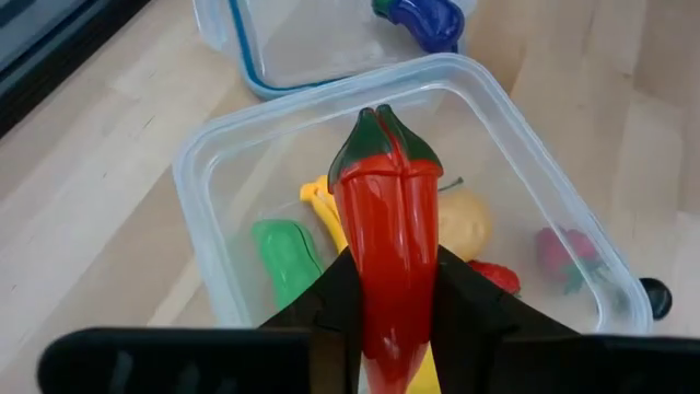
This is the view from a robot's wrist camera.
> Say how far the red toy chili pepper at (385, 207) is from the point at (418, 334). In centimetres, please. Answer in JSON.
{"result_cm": 3.1}
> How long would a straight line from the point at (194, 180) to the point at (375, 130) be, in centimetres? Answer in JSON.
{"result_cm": 16.4}
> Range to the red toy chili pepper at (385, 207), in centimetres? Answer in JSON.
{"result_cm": 8.2}
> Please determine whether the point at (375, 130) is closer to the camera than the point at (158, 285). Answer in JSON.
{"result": true}
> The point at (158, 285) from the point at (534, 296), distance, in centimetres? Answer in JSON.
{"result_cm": 22.1}
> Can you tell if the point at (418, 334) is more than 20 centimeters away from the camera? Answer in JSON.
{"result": false}
